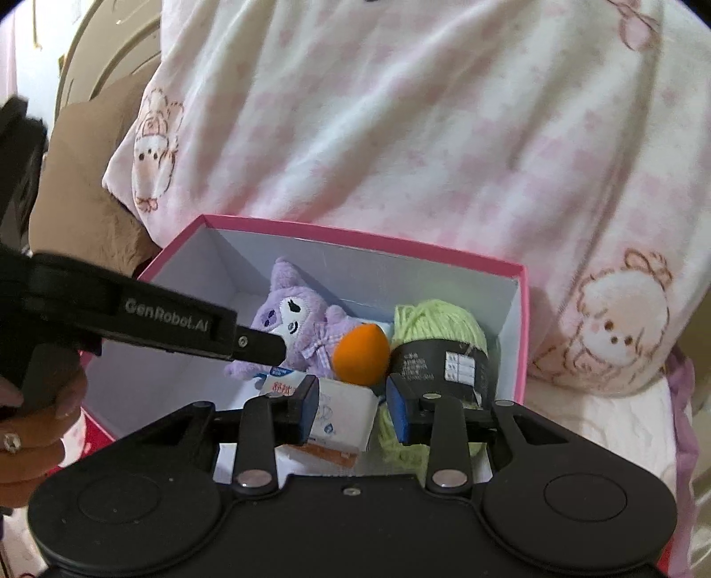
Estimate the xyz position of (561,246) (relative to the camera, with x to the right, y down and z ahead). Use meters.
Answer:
(0.147, -0.043, 0.196)

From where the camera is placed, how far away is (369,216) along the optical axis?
258mm

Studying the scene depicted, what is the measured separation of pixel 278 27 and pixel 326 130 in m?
0.105

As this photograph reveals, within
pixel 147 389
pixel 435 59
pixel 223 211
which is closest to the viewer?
pixel 435 59

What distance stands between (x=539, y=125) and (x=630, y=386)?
234mm

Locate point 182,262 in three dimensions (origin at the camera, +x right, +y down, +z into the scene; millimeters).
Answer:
(-157, -42, 276)

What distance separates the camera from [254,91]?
0.226m

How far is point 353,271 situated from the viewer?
0.264 metres

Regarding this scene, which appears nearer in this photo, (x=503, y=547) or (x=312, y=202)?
(x=503, y=547)

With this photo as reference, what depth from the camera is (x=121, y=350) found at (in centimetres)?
22.3

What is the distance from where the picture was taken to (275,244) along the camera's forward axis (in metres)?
0.275

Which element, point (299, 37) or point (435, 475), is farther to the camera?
point (299, 37)

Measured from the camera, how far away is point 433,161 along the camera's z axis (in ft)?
0.710

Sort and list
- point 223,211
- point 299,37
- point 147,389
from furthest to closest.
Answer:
point 223,211, point 147,389, point 299,37

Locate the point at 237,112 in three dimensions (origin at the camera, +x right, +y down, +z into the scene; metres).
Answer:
(-0.100, -0.169, 0.238)

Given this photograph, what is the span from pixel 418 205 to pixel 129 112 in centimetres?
40.4

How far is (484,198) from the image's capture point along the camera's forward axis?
0.212 metres

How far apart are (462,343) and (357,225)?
0.419 ft

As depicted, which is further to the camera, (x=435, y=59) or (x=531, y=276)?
(x=531, y=276)

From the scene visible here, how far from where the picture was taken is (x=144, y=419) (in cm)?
24.9

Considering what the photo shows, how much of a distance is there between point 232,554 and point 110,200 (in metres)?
0.478

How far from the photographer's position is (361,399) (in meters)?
0.210

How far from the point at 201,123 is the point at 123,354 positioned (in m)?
0.214
